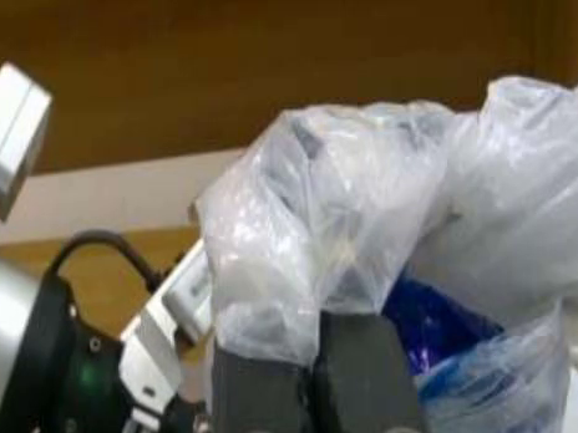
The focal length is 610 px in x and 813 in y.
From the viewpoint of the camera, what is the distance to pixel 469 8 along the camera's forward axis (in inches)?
30.44

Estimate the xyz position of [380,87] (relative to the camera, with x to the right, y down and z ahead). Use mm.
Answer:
(113, -122, 793)

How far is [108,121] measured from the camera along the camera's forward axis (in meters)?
0.86

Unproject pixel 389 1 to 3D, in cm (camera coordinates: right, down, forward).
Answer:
(12.2, -20.0, 78.8)

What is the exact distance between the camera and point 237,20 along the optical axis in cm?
82.0

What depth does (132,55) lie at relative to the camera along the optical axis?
0.85 metres

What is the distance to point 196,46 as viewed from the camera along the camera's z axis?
2.734 feet

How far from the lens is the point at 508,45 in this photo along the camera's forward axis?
768 millimetres

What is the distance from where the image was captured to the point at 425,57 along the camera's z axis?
2.572 feet

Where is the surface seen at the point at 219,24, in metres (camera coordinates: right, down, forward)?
(-0.096, -0.193, 0.826)

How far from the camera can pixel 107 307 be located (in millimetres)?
490

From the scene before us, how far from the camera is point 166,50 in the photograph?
33.09 inches
